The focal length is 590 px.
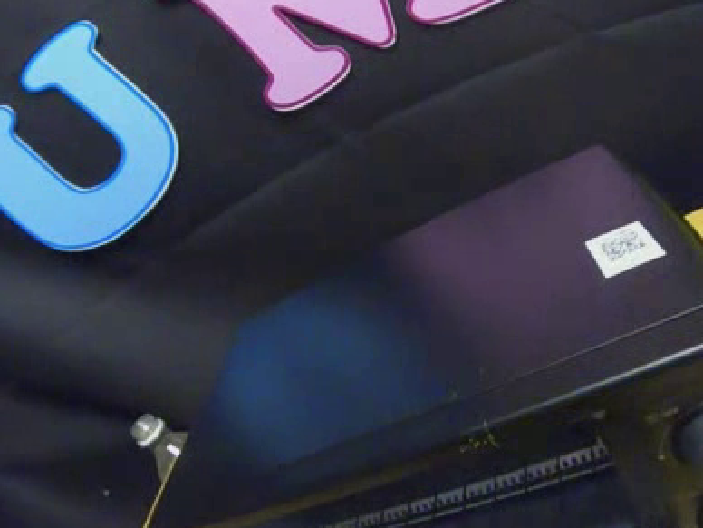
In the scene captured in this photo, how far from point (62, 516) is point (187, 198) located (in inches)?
27.97

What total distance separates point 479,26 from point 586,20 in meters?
0.13

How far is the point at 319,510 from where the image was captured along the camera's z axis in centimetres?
41.4

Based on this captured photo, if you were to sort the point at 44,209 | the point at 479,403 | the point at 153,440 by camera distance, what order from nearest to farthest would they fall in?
1. the point at 479,403
2. the point at 153,440
3. the point at 44,209

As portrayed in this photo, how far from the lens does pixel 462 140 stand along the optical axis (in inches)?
27.52

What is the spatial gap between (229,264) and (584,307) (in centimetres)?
61.9

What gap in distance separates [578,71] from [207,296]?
1.955 ft

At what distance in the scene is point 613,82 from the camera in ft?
2.10

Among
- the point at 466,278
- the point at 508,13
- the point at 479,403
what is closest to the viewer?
the point at 479,403

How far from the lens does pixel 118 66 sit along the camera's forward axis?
685 mm

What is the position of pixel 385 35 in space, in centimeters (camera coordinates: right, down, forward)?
(4.0, -31.5, 65.2)

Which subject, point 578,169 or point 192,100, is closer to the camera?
point 578,169

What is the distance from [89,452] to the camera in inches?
35.82

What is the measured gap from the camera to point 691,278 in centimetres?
21.6

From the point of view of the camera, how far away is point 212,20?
65.6 cm

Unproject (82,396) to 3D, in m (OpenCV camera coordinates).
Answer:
(-0.445, 0.228, 0.887)

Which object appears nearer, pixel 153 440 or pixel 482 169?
pixel 153 440

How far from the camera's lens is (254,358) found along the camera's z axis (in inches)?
16.11

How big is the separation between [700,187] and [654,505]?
602 mm

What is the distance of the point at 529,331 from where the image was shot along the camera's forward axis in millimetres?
249

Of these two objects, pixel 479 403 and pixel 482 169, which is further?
pixel 482 169

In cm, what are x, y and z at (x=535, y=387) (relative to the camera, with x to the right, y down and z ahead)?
(7.1, 5.1, 21.7)

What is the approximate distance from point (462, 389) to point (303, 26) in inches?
22.73
